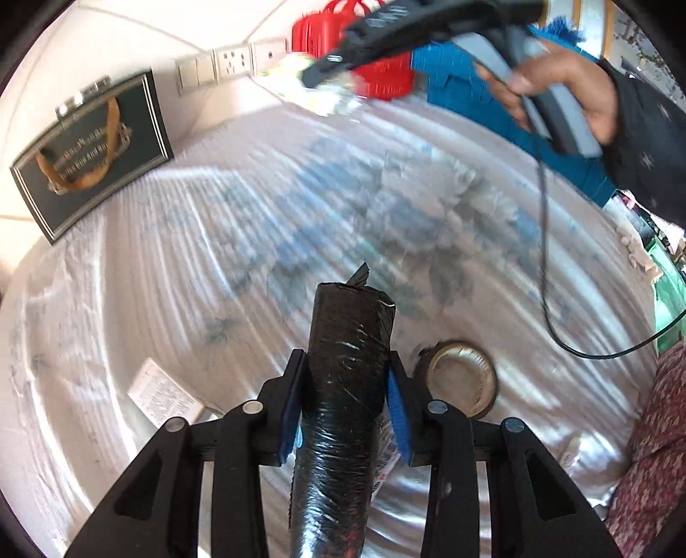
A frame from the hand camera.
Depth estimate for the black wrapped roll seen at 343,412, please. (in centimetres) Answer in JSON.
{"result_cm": 8.7}
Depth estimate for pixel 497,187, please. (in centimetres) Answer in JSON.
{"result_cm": 29.7}
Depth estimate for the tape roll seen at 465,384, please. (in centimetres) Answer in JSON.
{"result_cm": 15.0}
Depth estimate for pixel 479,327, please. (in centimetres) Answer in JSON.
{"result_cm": 17.5}
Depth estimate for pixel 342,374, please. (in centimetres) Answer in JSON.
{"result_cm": 9.2}
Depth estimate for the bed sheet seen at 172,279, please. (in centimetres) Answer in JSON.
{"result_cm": 19.1}
